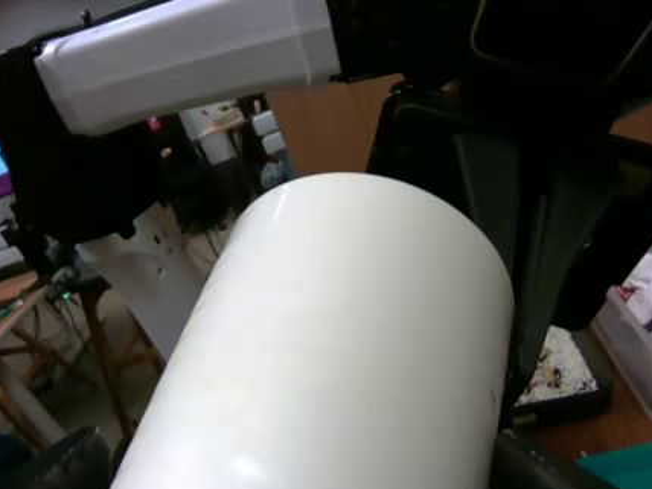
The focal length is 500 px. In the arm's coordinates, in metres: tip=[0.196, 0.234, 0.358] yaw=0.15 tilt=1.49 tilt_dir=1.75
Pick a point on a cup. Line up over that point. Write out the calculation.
Cup: at (334, 351)
Where the gripper would land: (297, 452)
Gap right in the picture: about 0.014 m
Gap up in the picture: about -0.005 m, after correcting for the viewing angle (in raw pixels, the point is above the landing spot)
Picture right, in the arm's axes = (cos(yaw), sin(yaw)) = (cos(0.15), sin(0.15)) = (0.989, 0.149)
Picture up, in the arm's axes = (-sin(yaw), cos(yaw)) = (-0.149, 0.989)
Move = gap right * picture right + gap up * picture up = 0.014 * (0.989, 0.149) + (-0.005) * (-0.149, 0.989) = (0.015, -0.003) m
Goal = tip + move = (0.196, 0.234) + (0.015, -0.003) = (0.211, 0.231) m
Length of the move = sqrt(0.015^2 + (-0.003)^2) = 0.015 m
Already lined up (within 0.02 m)? 0.015 < 0.02, so yes
